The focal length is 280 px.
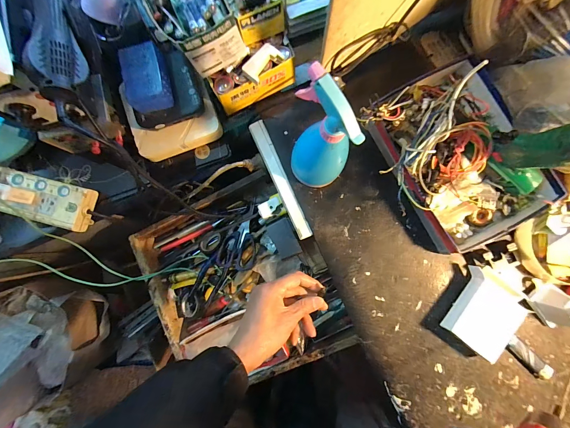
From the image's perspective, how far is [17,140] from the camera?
0.473 m

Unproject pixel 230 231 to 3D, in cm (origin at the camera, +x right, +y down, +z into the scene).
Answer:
(-12.0, 3.9, 61.1)

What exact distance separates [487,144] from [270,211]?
351mm

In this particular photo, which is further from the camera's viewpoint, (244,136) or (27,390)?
(27,390)

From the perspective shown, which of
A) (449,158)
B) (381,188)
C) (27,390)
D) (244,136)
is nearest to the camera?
(449,158)

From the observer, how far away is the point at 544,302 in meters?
0.422

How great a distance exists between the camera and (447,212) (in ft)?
1.420

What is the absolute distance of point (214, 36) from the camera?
34.1 cm

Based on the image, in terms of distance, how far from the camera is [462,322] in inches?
16.53

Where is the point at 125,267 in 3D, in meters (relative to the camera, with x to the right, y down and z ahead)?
(-0.572, 0.192, 0.991)

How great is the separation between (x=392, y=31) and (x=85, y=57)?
41.7 cm

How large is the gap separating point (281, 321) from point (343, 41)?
0.390 m

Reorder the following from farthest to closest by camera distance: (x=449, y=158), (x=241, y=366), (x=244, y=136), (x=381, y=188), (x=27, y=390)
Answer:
(x=27, y=390) > (x=244, y=136) > (x=381, y=188) > (x=449, y=158) > (x=241, y=366)

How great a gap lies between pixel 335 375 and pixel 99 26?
1.280 m

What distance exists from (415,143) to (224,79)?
0.316m

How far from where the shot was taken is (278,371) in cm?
54.6

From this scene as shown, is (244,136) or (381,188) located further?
(244,136)

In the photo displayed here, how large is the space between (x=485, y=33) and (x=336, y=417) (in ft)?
4.203

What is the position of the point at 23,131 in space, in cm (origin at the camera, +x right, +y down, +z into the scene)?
(-44.3, -13.9, 46.4)

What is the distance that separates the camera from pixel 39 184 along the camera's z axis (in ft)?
1.519

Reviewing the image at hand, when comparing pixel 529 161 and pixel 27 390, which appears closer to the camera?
pixel 529 161

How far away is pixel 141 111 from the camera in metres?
0.417

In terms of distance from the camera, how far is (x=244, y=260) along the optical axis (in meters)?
0.607
